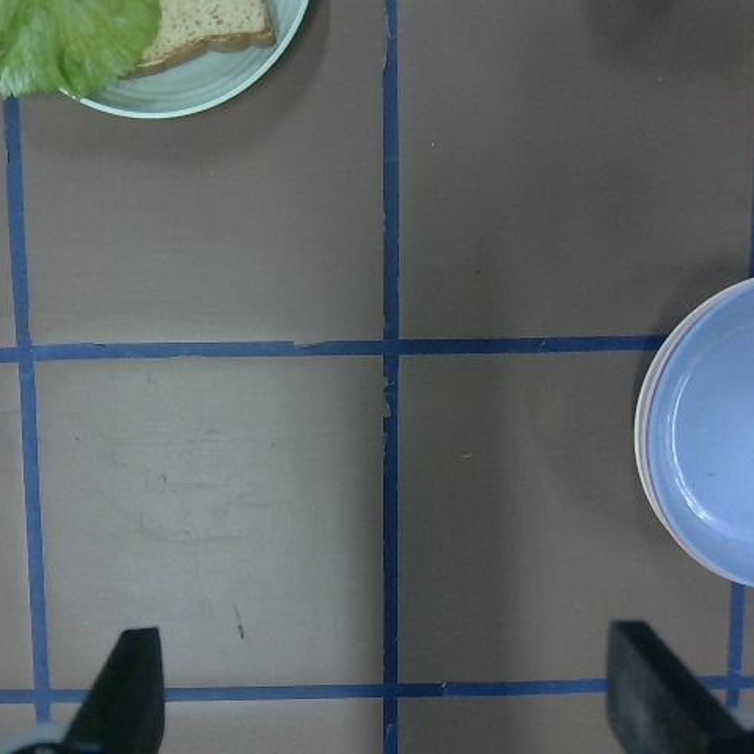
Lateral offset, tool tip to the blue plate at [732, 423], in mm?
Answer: 257 millimetres to the right
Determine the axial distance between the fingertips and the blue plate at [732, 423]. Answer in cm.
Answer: 32.6 centimetres
